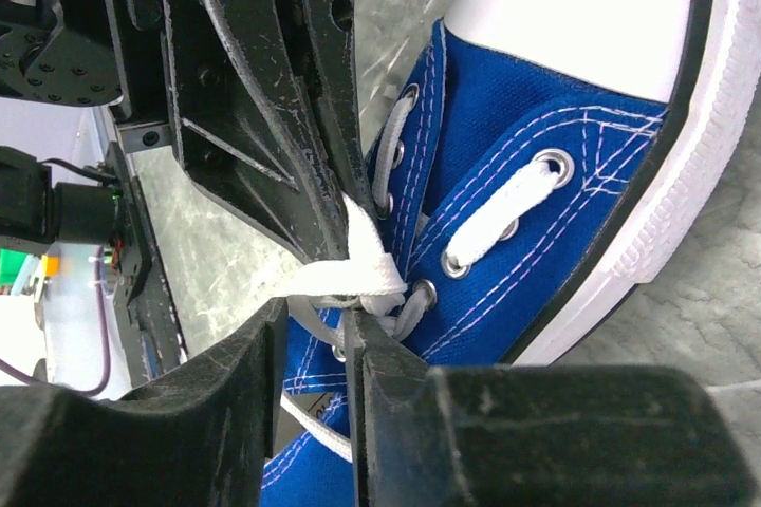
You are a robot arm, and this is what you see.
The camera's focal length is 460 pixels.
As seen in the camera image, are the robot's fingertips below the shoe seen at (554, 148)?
Yes.
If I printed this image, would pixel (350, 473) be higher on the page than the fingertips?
No.
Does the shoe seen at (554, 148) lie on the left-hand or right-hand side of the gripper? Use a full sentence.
Relative to my fingers, the shoe seen at (554, 148) is on my right.
